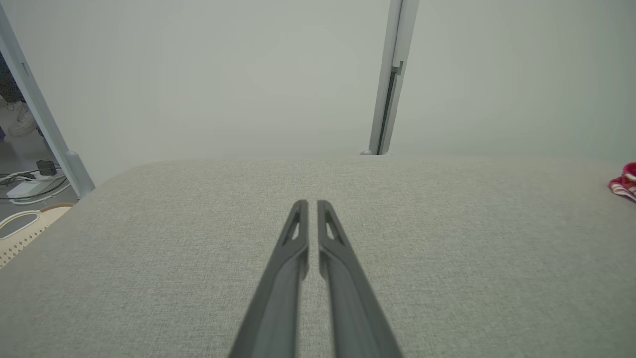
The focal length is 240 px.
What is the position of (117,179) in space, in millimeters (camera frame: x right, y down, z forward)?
(-347, -14, 403)

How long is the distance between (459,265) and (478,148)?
0.709m

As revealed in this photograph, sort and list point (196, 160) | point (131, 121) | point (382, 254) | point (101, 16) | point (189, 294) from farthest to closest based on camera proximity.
point (131, 121) → point (101, 16) → point (196, 160) → point (382, 254) → point (189, 294)

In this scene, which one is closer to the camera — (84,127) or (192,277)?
(192,277)

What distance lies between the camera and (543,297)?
210 mm

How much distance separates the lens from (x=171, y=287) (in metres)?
0.214

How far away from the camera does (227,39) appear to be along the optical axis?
620mm

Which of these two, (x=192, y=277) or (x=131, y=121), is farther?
(x=131, y=121)

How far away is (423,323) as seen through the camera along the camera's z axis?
0.629ft

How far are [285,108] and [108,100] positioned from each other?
20.36 inches

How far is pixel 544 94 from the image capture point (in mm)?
704

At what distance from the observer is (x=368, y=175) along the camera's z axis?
391 millimetres

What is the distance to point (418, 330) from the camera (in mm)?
188

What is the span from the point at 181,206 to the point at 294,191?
150mm

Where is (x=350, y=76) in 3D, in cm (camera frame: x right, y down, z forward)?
(8.3, -31.3, 68.2)

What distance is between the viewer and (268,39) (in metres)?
0.623

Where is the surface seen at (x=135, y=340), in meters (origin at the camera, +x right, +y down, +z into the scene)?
(-0.140, 0.116, 0.177)

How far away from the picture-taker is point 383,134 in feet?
2.554

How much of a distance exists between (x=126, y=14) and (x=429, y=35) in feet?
2.510

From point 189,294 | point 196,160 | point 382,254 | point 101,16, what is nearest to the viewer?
point 189,294

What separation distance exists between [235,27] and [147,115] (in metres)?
0.369

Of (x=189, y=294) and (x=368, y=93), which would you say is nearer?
(x=189, y=294)

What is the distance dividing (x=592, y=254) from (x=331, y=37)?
25.77 inches
